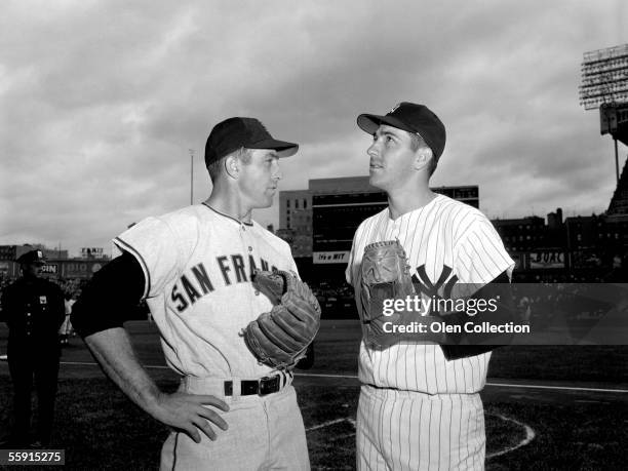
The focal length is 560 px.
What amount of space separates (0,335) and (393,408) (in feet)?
66.0

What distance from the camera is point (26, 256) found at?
5219 mm

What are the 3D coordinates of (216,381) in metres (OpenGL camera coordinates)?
(-0.38, -0.57, -2.16)

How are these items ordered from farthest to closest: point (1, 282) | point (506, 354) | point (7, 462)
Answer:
point (1, 282), point (506, 354), point (7, 462)

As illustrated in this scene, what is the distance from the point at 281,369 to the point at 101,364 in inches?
28.2

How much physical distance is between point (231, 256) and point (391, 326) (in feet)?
2.35

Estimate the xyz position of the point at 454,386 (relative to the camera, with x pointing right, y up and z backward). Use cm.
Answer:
(56, -60, -222)

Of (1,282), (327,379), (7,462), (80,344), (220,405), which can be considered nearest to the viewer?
(220,405)

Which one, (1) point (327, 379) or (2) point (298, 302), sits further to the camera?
(1) point (327, 379)

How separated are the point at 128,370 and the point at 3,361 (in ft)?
37.4

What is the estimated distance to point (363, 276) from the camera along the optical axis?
2080mm

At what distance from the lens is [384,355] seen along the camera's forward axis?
2.30 m

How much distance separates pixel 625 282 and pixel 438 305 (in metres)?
33.8

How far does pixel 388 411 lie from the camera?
2254 millimetres

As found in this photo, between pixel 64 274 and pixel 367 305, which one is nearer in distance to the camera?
pixel 367 305

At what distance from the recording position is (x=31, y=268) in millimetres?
5227

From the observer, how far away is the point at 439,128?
2578mm

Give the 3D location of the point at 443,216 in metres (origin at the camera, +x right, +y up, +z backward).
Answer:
(0.55, 0.08, -2.38)

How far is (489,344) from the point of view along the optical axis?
2.08 metres

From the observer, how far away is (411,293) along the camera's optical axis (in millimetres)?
2119

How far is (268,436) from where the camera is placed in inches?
85.6

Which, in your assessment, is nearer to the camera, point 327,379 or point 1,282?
point 327,379

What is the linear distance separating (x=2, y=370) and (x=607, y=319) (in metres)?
22.5
